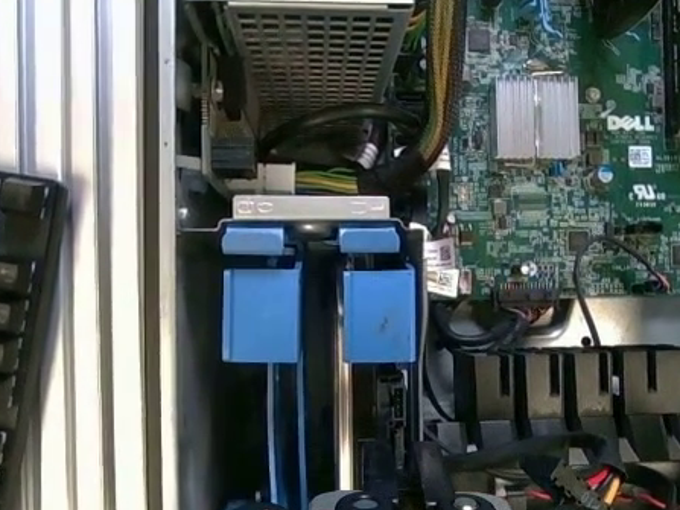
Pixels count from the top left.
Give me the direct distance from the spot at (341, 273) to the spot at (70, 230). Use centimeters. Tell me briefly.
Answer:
About 21.3 cm apart.
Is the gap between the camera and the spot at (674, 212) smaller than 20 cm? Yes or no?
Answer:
no
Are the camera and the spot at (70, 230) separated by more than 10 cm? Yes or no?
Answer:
yes
